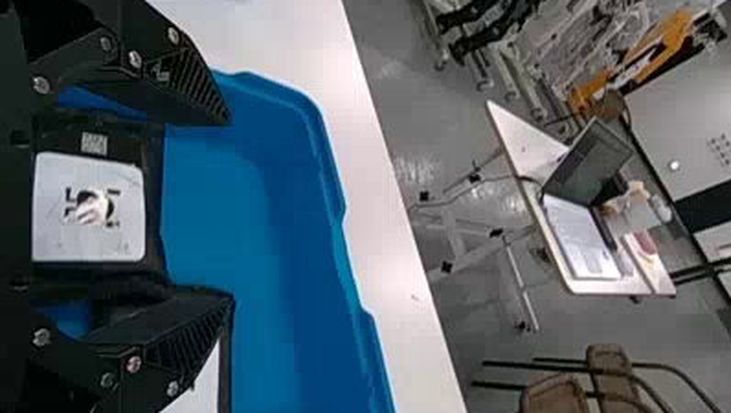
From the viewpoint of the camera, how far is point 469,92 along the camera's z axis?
10.665ft

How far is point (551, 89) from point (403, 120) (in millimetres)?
3689

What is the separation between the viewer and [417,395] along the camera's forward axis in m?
0.396

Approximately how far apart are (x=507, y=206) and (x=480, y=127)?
26.92 inches

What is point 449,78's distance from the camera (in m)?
3.111

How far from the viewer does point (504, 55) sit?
4320 millimetres

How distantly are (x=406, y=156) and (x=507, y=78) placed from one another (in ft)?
7.747

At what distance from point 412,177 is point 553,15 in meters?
3.736

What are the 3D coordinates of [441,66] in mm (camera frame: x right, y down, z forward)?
(562, -1027, 2933)

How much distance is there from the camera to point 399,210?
517 mm

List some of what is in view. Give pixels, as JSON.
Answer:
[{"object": "white-labelled black package", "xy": [90, 206]}]

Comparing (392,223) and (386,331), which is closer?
(386,331)

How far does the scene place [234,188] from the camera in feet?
1.158

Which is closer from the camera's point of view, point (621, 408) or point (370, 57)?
point (621, 408)

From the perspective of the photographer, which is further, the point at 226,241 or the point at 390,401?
the point at 226,241

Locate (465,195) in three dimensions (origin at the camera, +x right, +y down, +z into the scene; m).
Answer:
(0.613, -0.067, 2.441)

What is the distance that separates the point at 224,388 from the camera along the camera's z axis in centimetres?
26.2

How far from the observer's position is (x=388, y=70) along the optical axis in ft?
8.154
